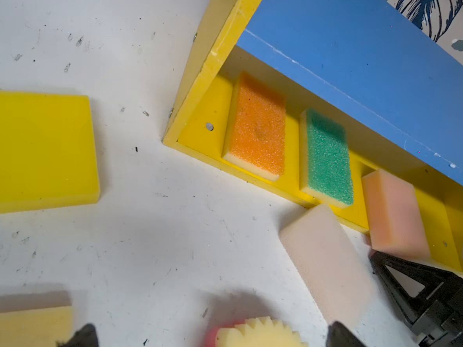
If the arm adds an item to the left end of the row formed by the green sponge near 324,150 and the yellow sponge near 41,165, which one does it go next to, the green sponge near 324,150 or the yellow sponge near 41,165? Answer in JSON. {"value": "the yellow sponge"}
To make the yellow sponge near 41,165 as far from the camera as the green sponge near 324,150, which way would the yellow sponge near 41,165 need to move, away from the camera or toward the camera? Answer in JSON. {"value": "away from the camera"}
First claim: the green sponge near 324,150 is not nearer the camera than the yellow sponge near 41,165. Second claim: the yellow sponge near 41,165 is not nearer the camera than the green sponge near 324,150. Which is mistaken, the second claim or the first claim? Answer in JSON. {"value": "the second claim"}
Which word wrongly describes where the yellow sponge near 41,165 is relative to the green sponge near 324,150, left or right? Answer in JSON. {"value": "right"}
